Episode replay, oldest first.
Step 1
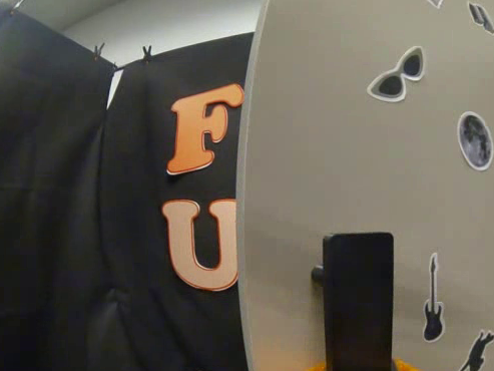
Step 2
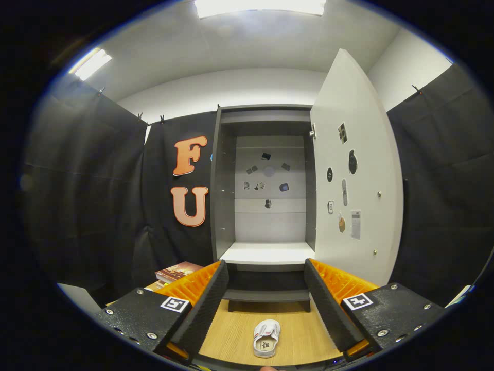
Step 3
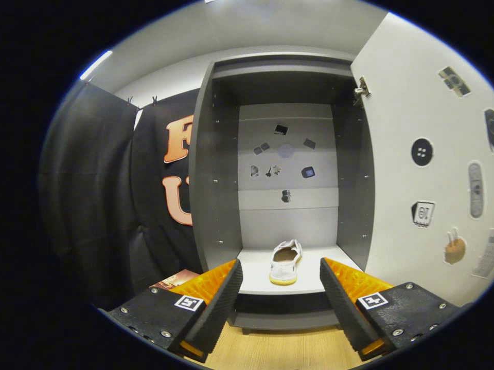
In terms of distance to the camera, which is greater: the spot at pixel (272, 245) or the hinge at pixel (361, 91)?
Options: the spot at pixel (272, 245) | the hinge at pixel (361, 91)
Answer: the spot at pixel (272, 245)
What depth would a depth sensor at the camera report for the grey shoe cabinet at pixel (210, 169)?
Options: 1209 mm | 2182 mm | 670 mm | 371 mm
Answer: 371 mm
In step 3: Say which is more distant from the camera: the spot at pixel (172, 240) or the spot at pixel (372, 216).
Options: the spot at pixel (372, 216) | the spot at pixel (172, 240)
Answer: the spot at pixel (172, 240)
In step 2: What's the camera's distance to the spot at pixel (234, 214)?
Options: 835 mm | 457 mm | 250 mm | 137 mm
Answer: 835 mm
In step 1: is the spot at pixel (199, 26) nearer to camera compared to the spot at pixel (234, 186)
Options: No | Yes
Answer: No
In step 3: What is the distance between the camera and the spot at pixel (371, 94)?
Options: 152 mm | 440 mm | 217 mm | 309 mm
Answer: 217 mm
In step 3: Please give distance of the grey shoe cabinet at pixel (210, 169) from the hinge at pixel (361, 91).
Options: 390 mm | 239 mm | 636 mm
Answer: 390 mm
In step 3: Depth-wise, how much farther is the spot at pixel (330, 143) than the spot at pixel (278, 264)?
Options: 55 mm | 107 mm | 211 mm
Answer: 211 mm
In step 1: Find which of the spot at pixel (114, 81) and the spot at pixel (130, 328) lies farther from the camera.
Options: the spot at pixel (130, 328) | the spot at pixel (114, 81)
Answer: the spot at pixel (114, 81)
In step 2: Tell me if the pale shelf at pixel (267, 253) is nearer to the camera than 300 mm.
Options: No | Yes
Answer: No
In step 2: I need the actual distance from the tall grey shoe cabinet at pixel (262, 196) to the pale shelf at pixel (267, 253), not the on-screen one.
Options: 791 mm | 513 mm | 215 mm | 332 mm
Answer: 332 mm
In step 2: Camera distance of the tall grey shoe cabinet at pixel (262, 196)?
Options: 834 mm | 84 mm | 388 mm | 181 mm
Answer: 834 mm
